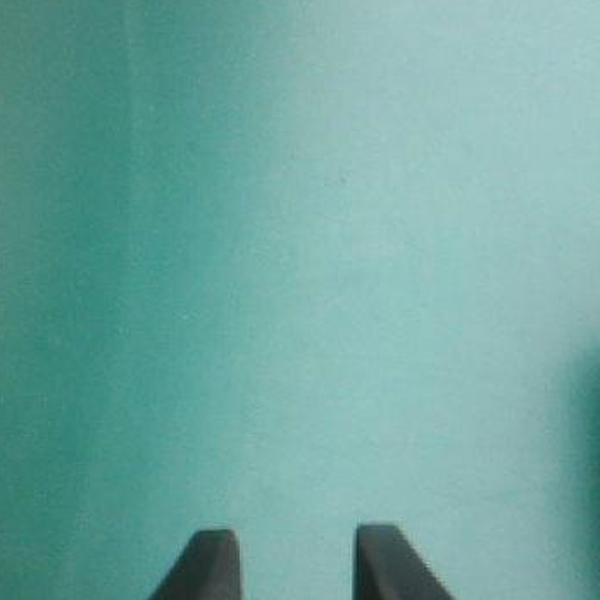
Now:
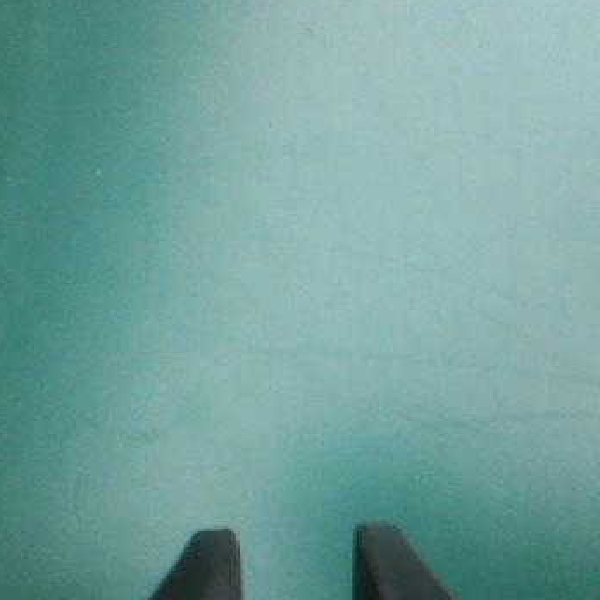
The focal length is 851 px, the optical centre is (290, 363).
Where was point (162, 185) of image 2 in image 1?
[239, 321]
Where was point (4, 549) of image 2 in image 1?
out of view
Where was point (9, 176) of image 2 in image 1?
[123, 326]
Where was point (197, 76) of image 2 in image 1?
[261, 231]
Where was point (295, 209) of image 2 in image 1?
[344, 330]
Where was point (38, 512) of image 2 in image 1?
hidden
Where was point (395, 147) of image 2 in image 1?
[423, 271]
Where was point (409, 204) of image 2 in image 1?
[437, 317]
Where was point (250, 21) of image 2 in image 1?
[300, 181]
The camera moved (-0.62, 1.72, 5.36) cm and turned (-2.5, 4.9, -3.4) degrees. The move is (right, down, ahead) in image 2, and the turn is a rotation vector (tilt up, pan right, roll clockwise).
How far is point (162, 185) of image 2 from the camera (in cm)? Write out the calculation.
Match in image 1: (239, 321)
Lens distortion: small
Corrected for the turn = (239, 321) rotated by (2.5, -4.9, 3.4) degrees = (169, 278)
Shift in y = 278 - 185 = 93 px
Pixels from centre = 278 - 363 = -85 px
Depth = (focal length * move down - pixels from centre * move ahead) / shift = (851 * 1.72 - (-85) * 5.36) / 93 = (1463.72 - (-455.6)) / 93 = 1919.32 / 93 = 20.6 cm
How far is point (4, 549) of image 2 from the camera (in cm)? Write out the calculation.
Match in image 1: out of view, so can't triangulate
Depth by eye ≈ 17.4 cm
